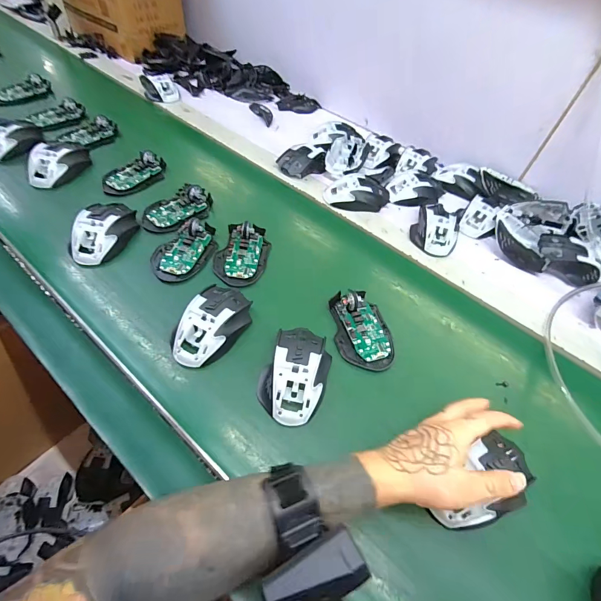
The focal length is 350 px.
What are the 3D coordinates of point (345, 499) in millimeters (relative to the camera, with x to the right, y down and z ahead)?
(35, 154, 273)

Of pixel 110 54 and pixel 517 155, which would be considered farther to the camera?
pixel 110 54

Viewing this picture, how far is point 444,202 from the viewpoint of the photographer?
659mm

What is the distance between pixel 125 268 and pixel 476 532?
0.524 meters

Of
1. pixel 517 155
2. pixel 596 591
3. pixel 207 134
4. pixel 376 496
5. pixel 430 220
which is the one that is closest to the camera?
pixel 376 496

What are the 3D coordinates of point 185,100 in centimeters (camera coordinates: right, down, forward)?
(-26.3, -46.0, 80.9)

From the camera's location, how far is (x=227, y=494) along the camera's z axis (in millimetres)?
263

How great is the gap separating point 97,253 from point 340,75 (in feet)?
2.115

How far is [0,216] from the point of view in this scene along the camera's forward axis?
21.23 inches

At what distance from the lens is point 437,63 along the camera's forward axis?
25.81 inches

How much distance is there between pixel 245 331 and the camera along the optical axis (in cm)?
44.7

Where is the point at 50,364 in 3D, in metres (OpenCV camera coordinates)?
(-0.270, 0.069, 0.381)

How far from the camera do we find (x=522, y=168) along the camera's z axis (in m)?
0.639

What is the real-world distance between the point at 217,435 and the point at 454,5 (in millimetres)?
757

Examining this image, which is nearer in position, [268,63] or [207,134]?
[207,134]

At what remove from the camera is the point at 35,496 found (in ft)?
2.352

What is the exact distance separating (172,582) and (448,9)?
2.755ft

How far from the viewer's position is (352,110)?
2.636 feet

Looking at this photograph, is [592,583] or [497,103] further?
[497,103]

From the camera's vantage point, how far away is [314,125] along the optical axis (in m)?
0.768

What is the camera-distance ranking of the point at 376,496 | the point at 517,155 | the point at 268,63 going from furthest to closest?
the point at 268,63
the point at 517,155
the point at 376,496

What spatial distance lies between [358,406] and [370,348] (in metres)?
0.073

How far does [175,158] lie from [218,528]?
24.40 inches
